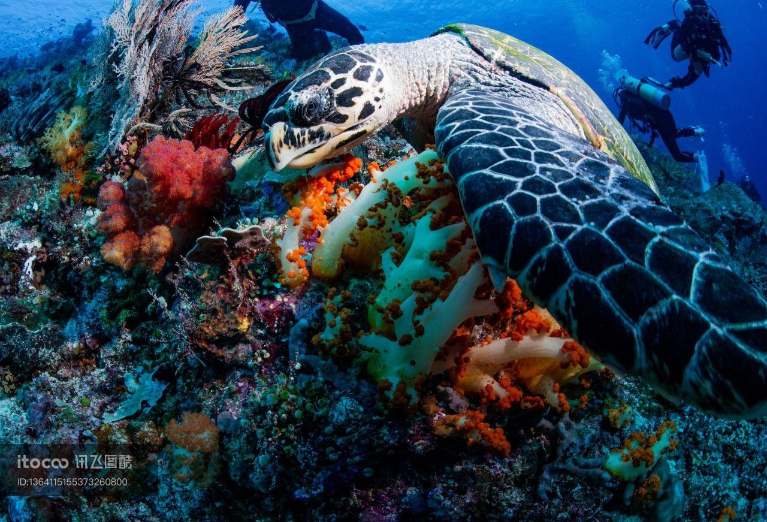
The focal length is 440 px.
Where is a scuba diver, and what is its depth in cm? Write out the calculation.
Location: (654, 117)
Edge pixels: (621, 85), (700, 160)
Size in the image = √((700 − 621)² + (160 − 85)²) = 109 px
Actual size ≈ 110.0 cm
Depth = focal length × actual size / size in the image = 440 × 110.0 / 109 = 444.0 cm
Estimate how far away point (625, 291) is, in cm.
69.5
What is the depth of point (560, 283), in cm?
72.5
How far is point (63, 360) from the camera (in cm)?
129.2
